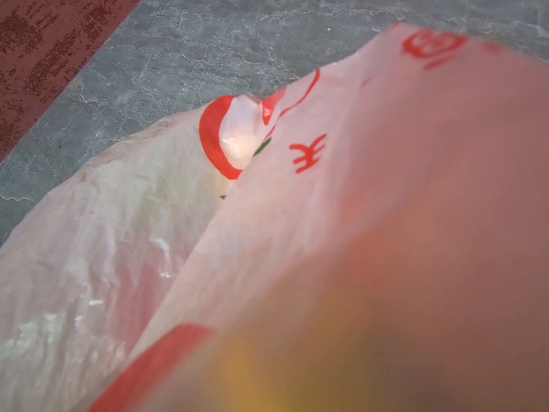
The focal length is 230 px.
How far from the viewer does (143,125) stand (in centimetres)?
23.8

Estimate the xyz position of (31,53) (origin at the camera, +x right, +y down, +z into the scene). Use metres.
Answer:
(-0.294, -0.173, 0.286)

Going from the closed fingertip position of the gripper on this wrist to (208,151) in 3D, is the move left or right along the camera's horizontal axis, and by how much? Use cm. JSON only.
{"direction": "left", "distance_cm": 3.4}

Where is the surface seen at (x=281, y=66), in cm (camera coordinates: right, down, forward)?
(0.7, -12.1, 21.3)

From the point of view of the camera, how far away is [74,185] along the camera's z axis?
0.376 ft

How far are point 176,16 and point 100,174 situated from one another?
242 millimetres

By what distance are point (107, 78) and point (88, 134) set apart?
0.066 m

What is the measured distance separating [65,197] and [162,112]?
0.151 m

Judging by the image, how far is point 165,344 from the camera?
7.3 centimetres

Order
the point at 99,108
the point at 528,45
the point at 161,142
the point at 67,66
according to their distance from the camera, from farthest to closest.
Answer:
the point at 67,66, the point at 99,108, the point at 528,45, the point at 161,142

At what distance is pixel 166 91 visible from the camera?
241 millimetres

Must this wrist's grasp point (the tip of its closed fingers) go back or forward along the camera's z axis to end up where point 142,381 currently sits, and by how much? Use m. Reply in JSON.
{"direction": "back", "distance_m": 0.027}

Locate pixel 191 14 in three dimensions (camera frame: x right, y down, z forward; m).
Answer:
(-0.092, -0.200, 0.257)

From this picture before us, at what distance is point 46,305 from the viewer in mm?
88

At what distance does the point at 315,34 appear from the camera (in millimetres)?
211

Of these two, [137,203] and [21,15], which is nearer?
[137,203]

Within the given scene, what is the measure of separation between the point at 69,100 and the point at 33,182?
0.311ft

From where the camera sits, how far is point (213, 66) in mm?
233

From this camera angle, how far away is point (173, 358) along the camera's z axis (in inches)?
2.69

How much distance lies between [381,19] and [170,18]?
0.228 meters

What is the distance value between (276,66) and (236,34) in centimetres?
6.3

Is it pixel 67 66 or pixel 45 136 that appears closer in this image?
pixel 45 136

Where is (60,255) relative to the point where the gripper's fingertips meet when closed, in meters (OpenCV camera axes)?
(-0.088, -0.030, 0.001)

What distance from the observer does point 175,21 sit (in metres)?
0.261

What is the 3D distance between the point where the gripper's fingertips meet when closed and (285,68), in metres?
0.203

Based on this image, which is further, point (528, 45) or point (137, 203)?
point (528, 45)

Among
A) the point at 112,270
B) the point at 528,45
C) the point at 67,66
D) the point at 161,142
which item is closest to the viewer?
the point at 112,270
